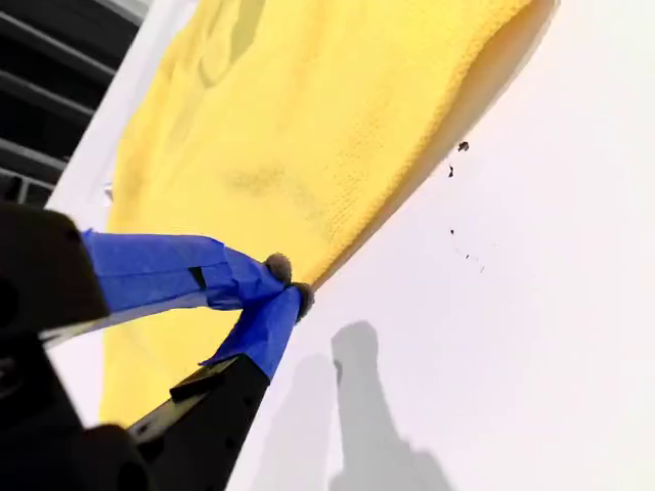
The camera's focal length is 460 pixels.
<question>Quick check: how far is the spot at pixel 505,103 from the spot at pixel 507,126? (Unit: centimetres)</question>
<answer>0.8 cm.</answer>
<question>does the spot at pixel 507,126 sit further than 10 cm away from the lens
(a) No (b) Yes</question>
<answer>(b)</answer>
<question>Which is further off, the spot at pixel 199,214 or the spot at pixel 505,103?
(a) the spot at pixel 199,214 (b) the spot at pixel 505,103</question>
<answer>(a)</answer>
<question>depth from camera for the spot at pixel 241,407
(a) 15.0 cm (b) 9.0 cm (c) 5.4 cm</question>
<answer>(b)</answer>
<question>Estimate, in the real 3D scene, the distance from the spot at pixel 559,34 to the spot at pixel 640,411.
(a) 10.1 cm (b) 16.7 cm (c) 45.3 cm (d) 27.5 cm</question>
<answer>(a)</answer>
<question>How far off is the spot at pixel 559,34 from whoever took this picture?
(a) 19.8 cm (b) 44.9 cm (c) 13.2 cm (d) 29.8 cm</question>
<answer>(c)</answer>
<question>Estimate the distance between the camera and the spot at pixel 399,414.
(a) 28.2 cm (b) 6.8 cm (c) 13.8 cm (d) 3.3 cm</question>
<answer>(c)</answer>
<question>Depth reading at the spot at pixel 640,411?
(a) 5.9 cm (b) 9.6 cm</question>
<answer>(b)</answer>
